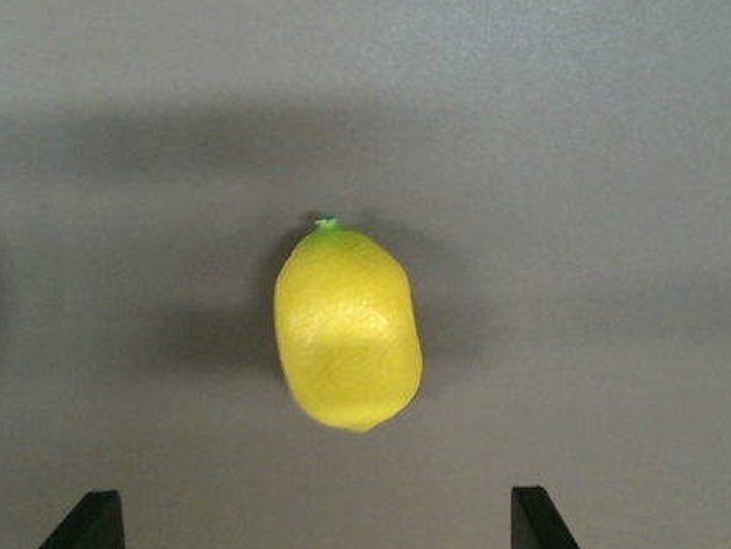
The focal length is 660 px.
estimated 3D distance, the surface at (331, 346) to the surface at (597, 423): 0.157m.
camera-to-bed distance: No bed visible.
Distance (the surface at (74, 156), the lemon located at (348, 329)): 0.151m.
